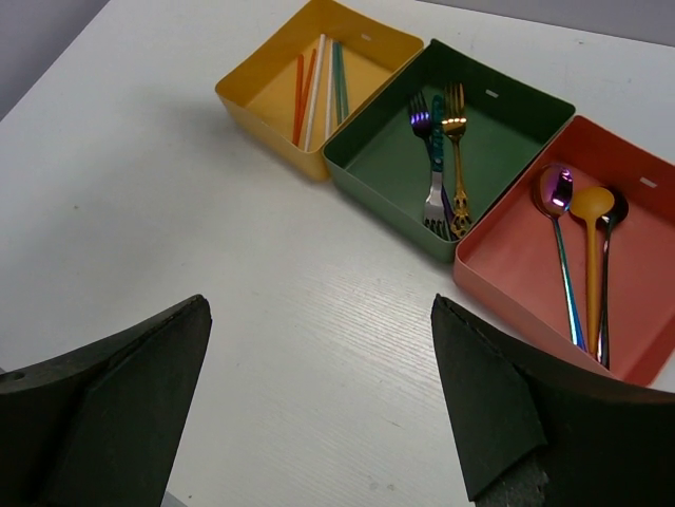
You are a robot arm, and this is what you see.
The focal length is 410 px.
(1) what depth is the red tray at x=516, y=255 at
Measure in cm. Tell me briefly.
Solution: Estimated at 42.5 cm.
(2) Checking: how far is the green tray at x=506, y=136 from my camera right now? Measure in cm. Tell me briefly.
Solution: Around 48.4 cm.
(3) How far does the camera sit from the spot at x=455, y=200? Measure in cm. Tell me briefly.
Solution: I'd estimate 45.7 cm.
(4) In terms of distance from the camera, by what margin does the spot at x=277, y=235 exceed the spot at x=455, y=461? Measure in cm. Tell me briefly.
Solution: The spot at x=277, y=235 is farther by 12.3 cm.
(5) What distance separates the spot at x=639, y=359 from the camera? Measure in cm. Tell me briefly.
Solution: Somewhere near 36.4 cm.
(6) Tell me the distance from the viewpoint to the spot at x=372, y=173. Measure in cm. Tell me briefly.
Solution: Roughly 49.6 cm.
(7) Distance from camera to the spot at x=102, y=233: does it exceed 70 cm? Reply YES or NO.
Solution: NO
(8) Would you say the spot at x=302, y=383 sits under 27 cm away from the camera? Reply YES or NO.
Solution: NO
